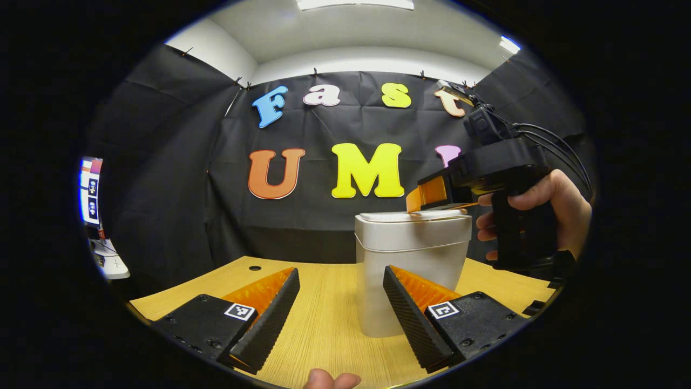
Question: How much farther off is the spot at column 411, row 87 than the light wooden tabletop at column 323, row 319?
Options: 117.9 centimeters | 55.9 centimeters
Answer: 55.9 centimeters

Question: How much farther off is the spot at column 227, row 199 than the spot at column 449, row 236?
Options: 27.4 centimeters | 14.2 centimeters | 53.0 centimeters
Answer: 53.0 centimeters

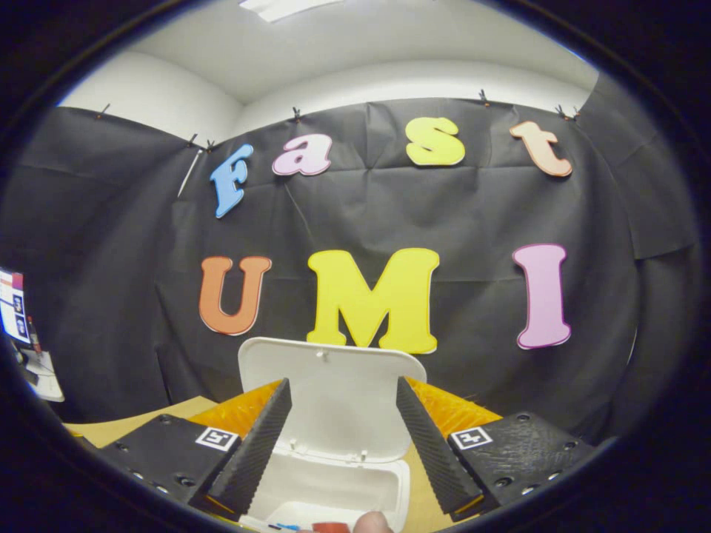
Question: How much farther off is the spot at column 209, row 261 than the spot at column 377, row 451?
Options: 112.6 centimeters | 54.9 centimeters
Answer: 54.9 centimeters

Question: How much farther off is the spot at column 284, row 132 than the lid at column 332, row 400?
Options: 61.2 centimeters | 132.5 centimeters
Answer: 61.2 centimeters

